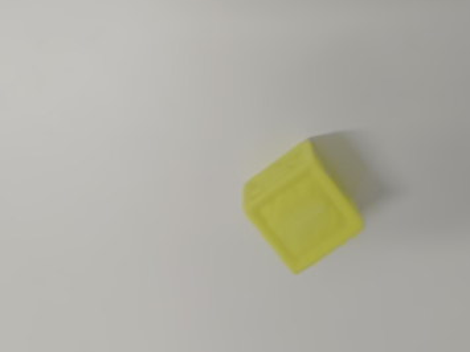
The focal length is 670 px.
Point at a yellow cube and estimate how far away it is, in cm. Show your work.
Pixel: (295, 205)
Opposite edges: (270, 166), (330, 251)
Span in the image = √((330 − 270)² + (251 − 166)²) = 104 px
Real span ≈ 6.7 cm
Depth = focal length × real span ÷ span in the image = 670 × 6.7 ÷ 104 = 43.2 cm
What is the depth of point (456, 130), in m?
0.436
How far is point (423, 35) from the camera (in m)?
0.421
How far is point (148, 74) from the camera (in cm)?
43.2
